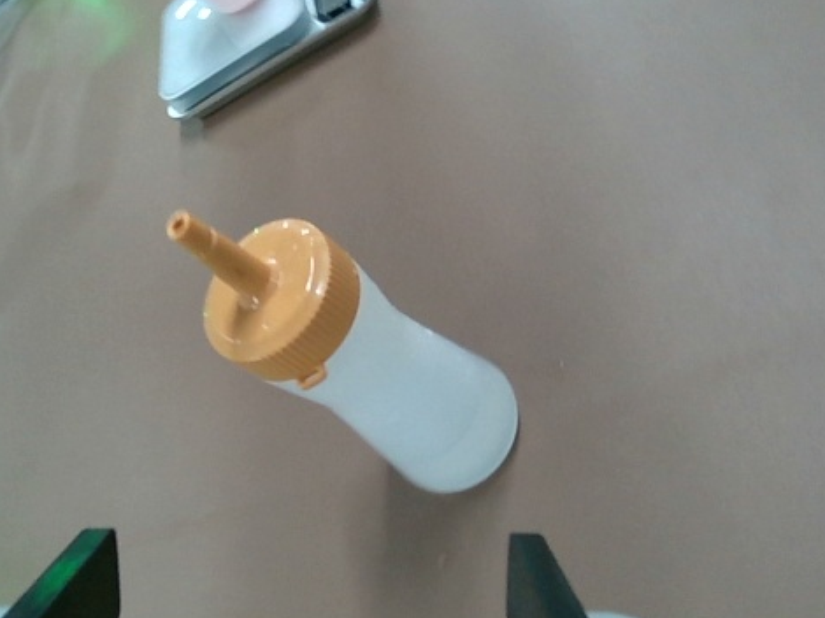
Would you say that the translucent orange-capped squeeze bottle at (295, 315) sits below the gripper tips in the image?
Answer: No.
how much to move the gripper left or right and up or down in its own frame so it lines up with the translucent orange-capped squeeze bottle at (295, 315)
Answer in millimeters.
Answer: You'd move 10 millimeters left and 50 millimeters up.
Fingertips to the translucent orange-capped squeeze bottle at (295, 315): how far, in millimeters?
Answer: Something like 72 millimeters.
